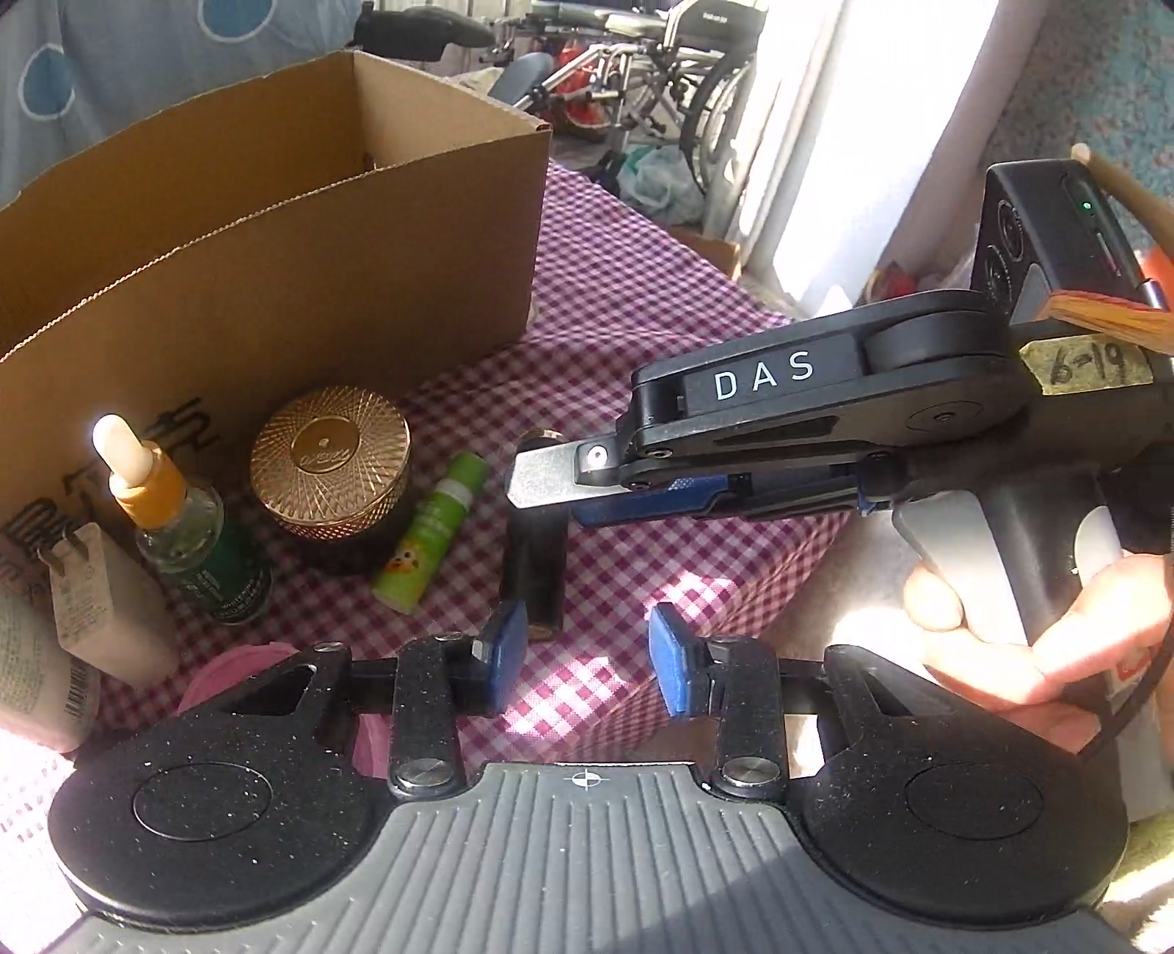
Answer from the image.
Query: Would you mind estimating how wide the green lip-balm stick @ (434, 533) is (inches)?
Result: About 0.6 in.
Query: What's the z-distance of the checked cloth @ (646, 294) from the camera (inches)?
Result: The depth is 11.6 in.
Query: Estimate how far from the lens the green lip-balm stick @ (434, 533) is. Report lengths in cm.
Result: 18.0 cm or so.
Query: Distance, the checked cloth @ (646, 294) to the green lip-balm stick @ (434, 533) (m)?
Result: About 0.187 m apart.
